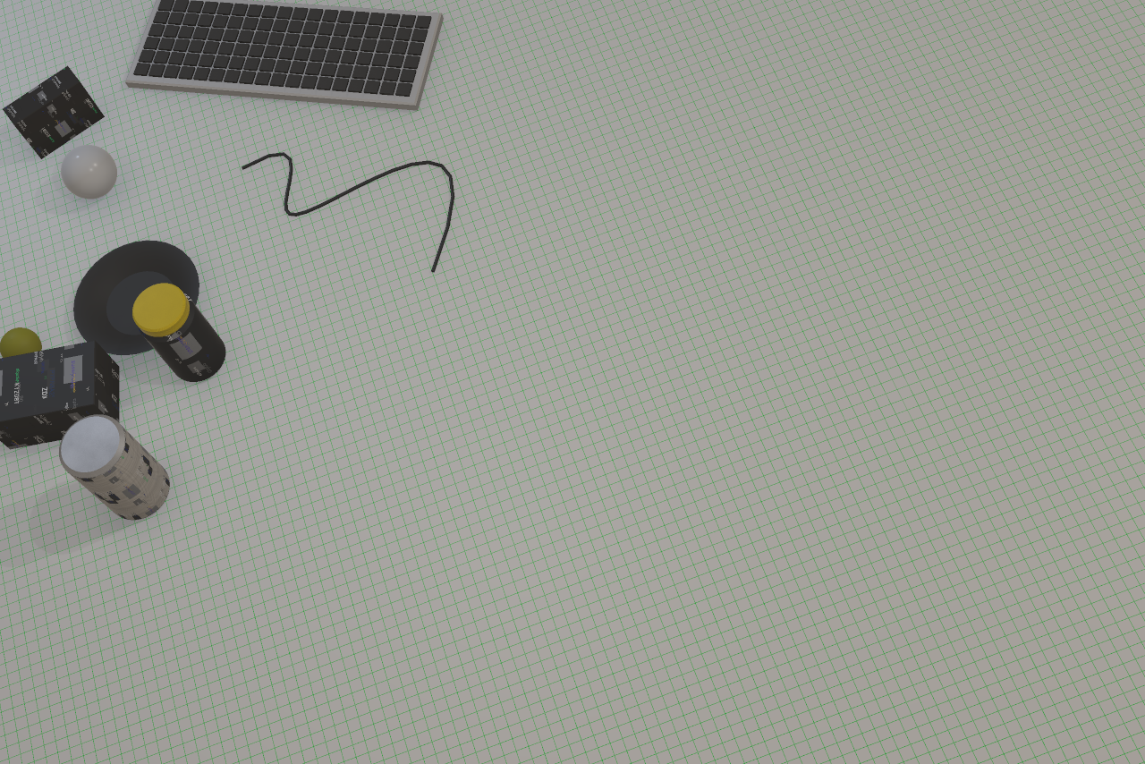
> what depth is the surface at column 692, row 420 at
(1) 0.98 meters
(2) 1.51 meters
(2)
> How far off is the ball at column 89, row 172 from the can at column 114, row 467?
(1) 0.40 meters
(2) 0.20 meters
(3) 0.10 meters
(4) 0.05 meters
(1)
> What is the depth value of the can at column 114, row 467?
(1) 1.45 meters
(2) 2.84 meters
(1)
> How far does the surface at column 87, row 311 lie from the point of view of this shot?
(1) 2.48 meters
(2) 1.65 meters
(2)
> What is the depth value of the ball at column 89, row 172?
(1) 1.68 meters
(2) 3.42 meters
(1)
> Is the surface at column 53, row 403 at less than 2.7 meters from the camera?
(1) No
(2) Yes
(2)
